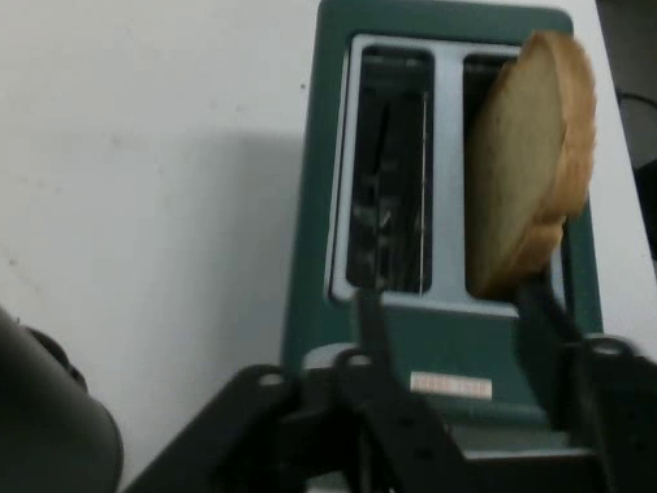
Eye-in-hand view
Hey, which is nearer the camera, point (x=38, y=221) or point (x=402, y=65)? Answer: Point (x=402, y=65)
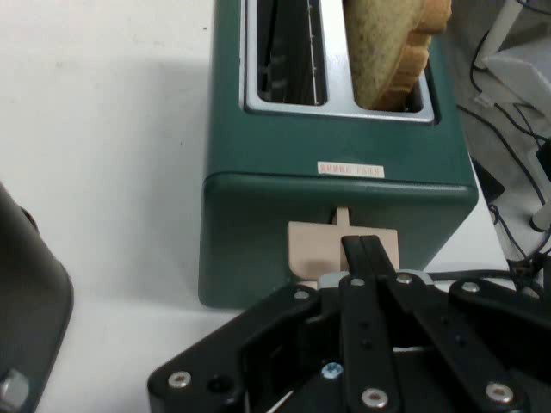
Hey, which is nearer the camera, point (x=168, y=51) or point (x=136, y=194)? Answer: Point (x=136, y=194)
